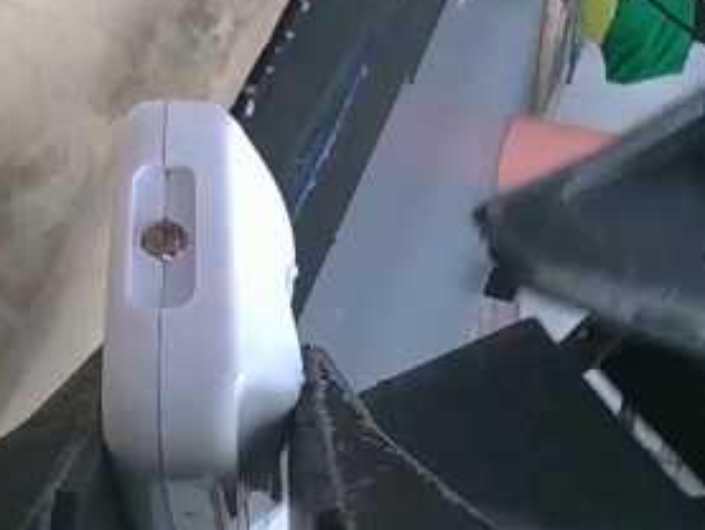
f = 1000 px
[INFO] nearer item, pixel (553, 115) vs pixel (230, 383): pixel (230, 383)
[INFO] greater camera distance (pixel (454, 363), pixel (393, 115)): pixel (393, 115)
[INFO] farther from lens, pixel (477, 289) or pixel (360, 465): pixel (477, 289)
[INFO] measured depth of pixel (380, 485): 91 mm
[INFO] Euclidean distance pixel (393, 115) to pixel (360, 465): 371 mm
